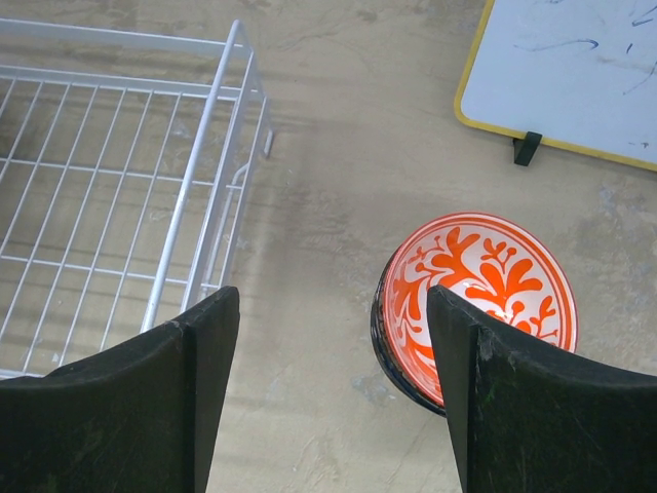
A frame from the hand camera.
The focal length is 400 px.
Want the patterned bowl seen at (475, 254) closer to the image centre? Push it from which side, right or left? right
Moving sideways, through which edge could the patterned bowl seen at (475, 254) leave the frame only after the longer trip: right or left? left
